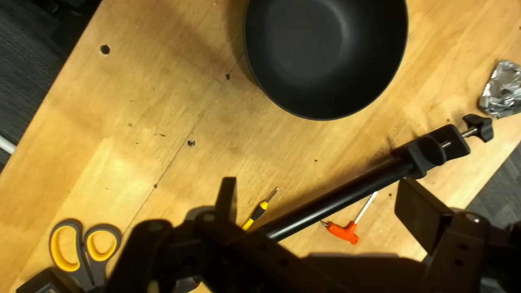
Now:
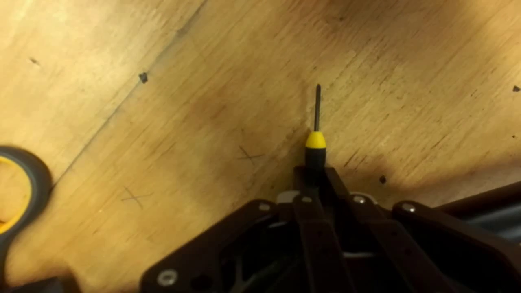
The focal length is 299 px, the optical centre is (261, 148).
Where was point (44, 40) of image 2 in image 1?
[110, 179]
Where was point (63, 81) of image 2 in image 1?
[121, 193]
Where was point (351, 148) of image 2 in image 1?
[249, 196]
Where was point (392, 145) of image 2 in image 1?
[267, 191]
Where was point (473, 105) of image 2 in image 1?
[298, 169]
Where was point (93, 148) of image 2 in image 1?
[138, 217]
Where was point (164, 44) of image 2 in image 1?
[162, 171]
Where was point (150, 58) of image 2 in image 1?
[157, 178]
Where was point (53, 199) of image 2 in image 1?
[123, 240]
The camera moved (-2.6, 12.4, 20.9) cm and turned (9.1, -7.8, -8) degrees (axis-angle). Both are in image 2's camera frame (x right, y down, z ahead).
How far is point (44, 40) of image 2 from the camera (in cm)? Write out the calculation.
Same point in image 1: (110, 179)
Lens distortion: small
Corrected for the turn = (110, 179) rotated by (-9.1, 7.8, 8) degrees = (149, 207)
Parallax in y = 207 - 40 = 167 px
Pixels from centre = 207 - 148 = 59 px
Depth = (focal length * move down - pixels from centre * move ahead) / parallax = (299 * 12.4 - 59 * 20.9) / 167 = (3707.6 - 1233.1) / 167 = 2474.5 / 167 = 14.8 cm
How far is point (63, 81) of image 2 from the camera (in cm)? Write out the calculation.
Same point in image 1: (121, 193)
Lens distortion: small
Corrected for the turn = (121, 193) rotated by (-9.1, 7.8, 8) degrees = (156, 222)
Parallax in y = 222 - 81 = 141 px
Pixels from centre = 222 - 148 = 74 px
Depth = (focal length * move down - pixels from centre * move ahead) / parallax = (299 * 12.4 - 74 * 20.9) / 141 = (3707.6 - 1546.6) / 141 = 2161 / 141 = 15.3 cm
